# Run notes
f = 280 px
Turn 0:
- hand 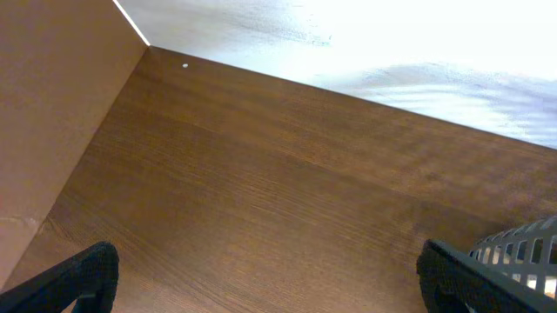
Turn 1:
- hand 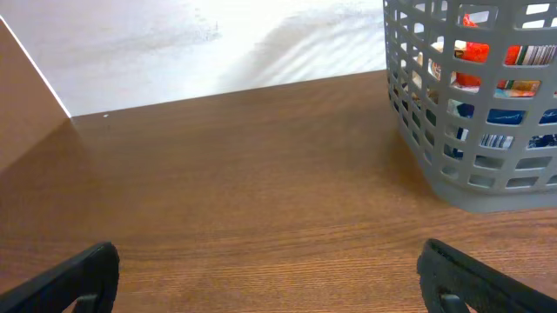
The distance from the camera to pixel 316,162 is 15.3 inches.
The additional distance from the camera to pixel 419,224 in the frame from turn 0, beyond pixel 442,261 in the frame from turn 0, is 14.4 inches.
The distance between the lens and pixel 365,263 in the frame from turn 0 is 17.2 inches.
